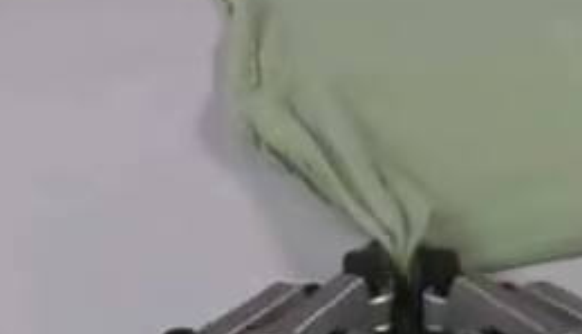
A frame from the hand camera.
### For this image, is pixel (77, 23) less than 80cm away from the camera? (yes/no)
yes

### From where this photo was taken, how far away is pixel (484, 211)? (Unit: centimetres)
It's roughly 26.8cm from the lens.

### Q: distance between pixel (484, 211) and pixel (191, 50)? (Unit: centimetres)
Around 17.9cm, point to point.

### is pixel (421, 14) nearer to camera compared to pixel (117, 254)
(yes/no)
no

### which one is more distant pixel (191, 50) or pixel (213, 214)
Pixel (191, 50), by depth.

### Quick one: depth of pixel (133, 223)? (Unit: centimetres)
Its depth is about 26.7cm.

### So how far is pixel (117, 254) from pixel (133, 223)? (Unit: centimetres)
That's roughly 1.6cm.

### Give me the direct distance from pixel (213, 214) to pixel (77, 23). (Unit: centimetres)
Approximately 19.5cm.

